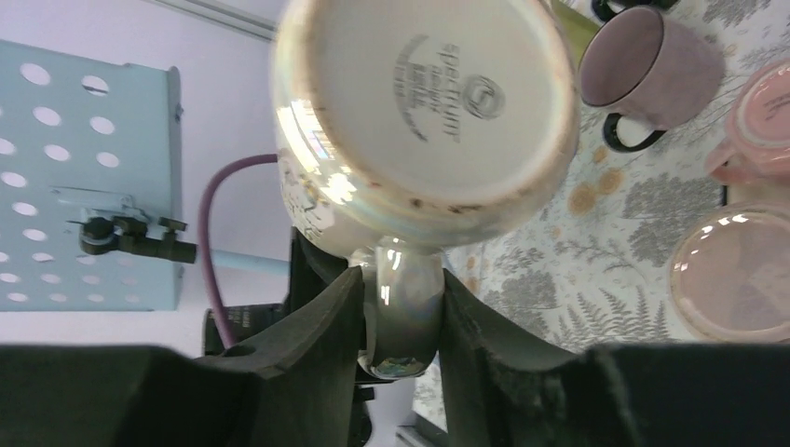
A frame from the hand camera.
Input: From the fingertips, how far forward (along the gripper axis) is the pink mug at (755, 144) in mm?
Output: 93 millimetres forward.
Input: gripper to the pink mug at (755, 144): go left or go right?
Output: Right, that's it.
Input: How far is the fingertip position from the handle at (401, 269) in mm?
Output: 38 millimetres from the fingertips.
